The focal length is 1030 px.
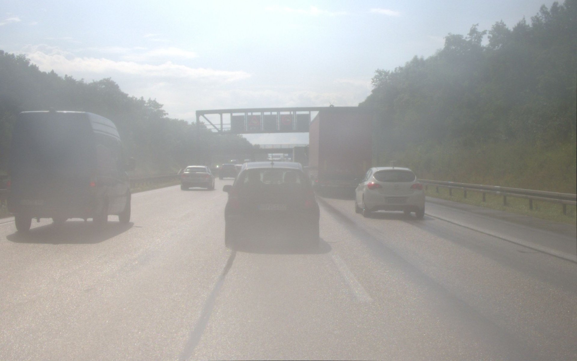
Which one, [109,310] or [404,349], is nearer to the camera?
[404,349]

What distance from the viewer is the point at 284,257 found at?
16669 mm

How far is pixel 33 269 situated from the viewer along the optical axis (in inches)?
584

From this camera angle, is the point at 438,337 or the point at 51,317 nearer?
the point at 438,337

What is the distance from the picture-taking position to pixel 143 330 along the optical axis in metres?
9.43

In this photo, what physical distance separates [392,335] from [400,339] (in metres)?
0.27

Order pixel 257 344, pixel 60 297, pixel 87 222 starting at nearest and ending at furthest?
pixel 257 344
pixel 60 297
pixel 87 222

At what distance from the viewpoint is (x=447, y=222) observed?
27459 millimetres

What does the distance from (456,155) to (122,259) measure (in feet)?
190

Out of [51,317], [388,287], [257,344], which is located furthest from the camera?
[388,287]

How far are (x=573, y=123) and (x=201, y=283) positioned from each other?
4567 centimetres

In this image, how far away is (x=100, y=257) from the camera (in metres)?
16.8

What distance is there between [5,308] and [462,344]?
479 centimetres

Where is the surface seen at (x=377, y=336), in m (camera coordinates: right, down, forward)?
(0.81, 1.40, 9.13)

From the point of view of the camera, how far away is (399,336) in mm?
9192

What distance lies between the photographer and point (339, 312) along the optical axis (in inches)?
415

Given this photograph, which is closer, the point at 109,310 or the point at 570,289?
the point at 109,310

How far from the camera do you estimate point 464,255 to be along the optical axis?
1738 cm

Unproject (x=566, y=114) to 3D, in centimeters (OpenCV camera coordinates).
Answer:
(1527, -340, 5616)

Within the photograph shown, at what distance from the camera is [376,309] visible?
426 inches

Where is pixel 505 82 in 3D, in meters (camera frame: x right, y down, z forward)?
(15.16, -6.49, 71.18)

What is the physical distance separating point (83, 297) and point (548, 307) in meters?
5.13

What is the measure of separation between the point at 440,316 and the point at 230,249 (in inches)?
321
